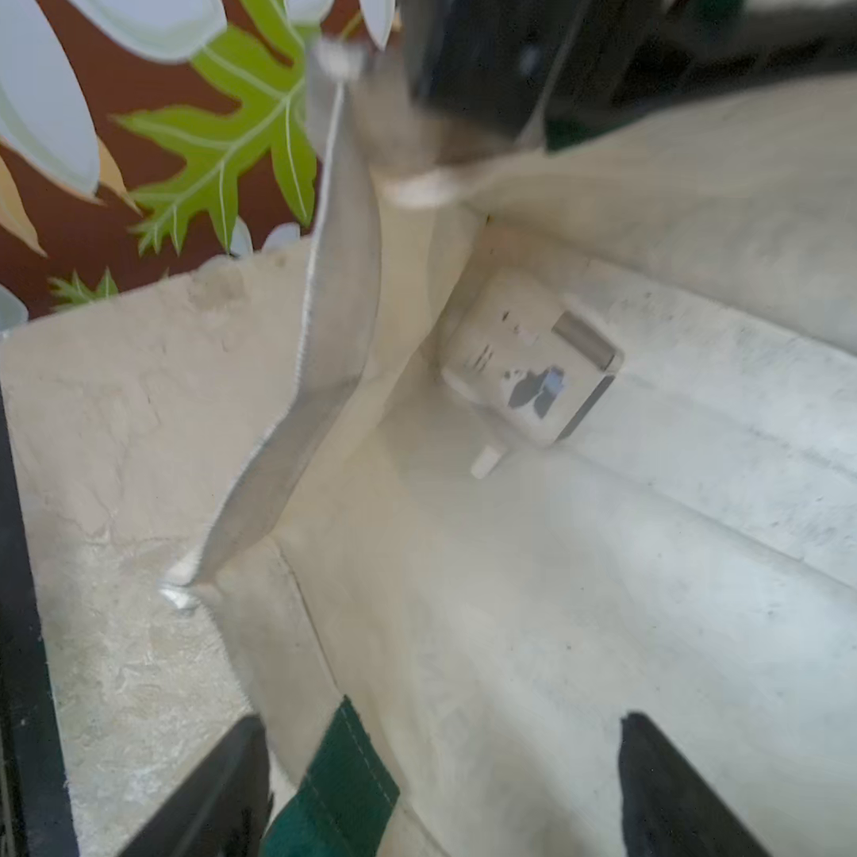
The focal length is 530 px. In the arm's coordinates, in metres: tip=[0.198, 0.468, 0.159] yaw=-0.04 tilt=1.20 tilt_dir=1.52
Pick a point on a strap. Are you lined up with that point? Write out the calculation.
Strap: pixel (335, 793)
Where the gripper would land, going straight down: (429, 846)
Error right in the image ~ -0.028 m
Error up in the image ~ 0.007 m
Image right, in the arm's axes = (cos(yaw), sin(yaw)) = (cos(-0.04), sin(-0.04)) = (0.999, -0.040)
Image up, in the arm's axes = (-sin(yaw), cos(yaw)) = (0.040, 0.999)
Move = error right * image right + error up * image up = -0.028 * (0.999, -0.040) + 0.007 * (0.040, 0.999) = (-0.028, 0.008) m
Goal = tip + move = (0.198, 0.468) + (-0.028, 0.008) = (0.170, 0.476) m
Distance to move = sqrt((-0.028)**2 + 0.008**2) = 0.029 m
Lined up (within 0.02 m)? 0.029 >= 0.02, so no
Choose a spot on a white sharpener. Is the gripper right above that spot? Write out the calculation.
White sharpener: pixel (528, 364)
Where the gripper would land, going straight down: (429, 846)
Error right in the image ~ 0.045 m
Error up in the image ~ 0.189 m
Image right, in the arm's axes = (cos(yaw), sin(yaw)) = (cos(-0.04), sin(-0.04)) = (0.999, -0.040)
Image up, in the arm's axes = (-sin(yaw), cos(yaw)) = (0.040, 0.999)
Move = error right * image right + error up * image up = 0.045 * (0.999, -0.040) + 0.189 * (0.040, 0.999) = (0.053, 0.187) m
Goal = tip + move = (0.198, 0.468) + (0.053, 0.187) = (0.251, 0.655) m
Distance to move = sqrt(0.053**2 + 0.187**2) = 0.194 m
Lined up (within 0.02 m)? 0.194 >= 0.02, so no
